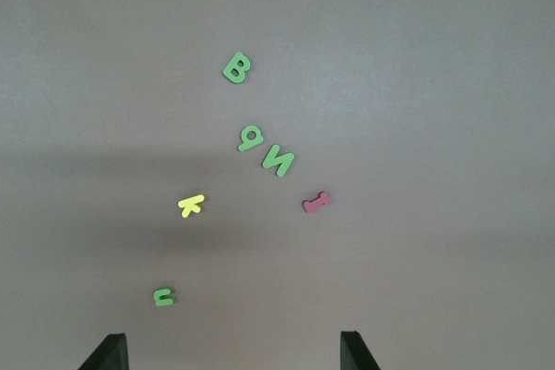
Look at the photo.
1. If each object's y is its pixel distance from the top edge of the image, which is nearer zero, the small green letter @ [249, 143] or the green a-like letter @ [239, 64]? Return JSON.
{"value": "the green a-like letter"}
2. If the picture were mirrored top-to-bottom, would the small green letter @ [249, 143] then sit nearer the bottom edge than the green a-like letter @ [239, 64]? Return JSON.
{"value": "no"}
